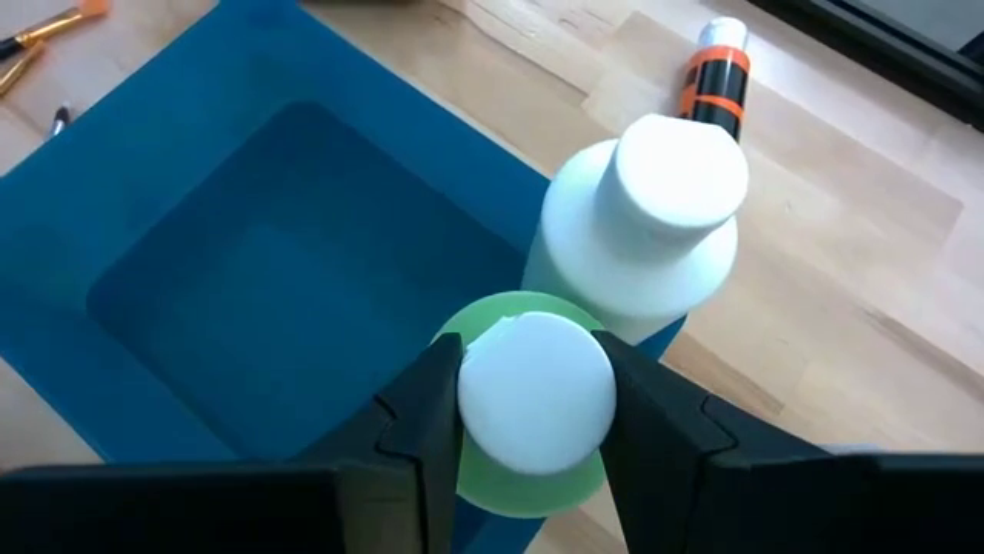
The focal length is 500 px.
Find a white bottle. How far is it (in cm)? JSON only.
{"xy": [634, 248], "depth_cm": 10.6}
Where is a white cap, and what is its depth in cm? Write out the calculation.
Location: (538, 376)
Edge pixels: (537, 313), (537, 474)
Apparent span = 474 − 313 = 161 px
Physical span ≈ 2.7 cm
Distance = focal length × physical span / apparent span = 500 × 2.7 / 161 = 8.4 cm
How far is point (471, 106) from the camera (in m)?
0.297
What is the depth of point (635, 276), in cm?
11.3
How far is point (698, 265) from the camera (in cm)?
11.4
